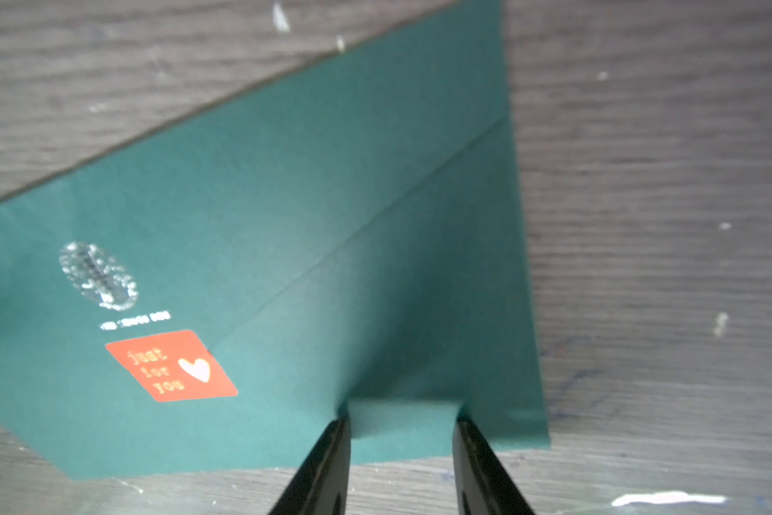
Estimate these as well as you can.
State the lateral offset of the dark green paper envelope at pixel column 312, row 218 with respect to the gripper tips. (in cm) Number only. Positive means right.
-2.2

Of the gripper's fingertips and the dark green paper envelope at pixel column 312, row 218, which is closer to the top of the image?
the dark green paper envelope at pixel column 312, row 218

